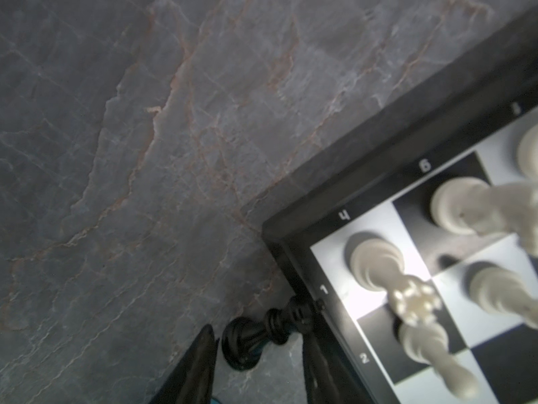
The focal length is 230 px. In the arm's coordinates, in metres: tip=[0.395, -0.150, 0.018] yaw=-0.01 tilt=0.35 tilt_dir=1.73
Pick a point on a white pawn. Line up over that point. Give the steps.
White pawn: at (497, 288)
Spot straight below the gripper: (259, 323)
Error right in the image: about 0.081 m
Error up in the image: about 0.027 m
Image right, in the arm's axes = (cos(yaw), sin(yaw)) = (cos(-0.01), sin(-0.01)) = (1.000, -0.010)
Image up, in the arm's axes = (-sin(yaw), cos(yaw)) = (0.010, 1.000)
Move = error right * image right + error up * image up = 0.081 * (1.000, -0.010) + 0.027 * (0.010, 1.000) = (0.081, 0.026) m
Target = tip + move = (0.395, -0.150) + (0.081, 0.026) = (0.476, -0.124) m
Length of the move = sqrt(0.081^2 + 0.026^2) = 0.085 m
Already lined up (within 0.02 m)? 0.085 >= 0.02, so no
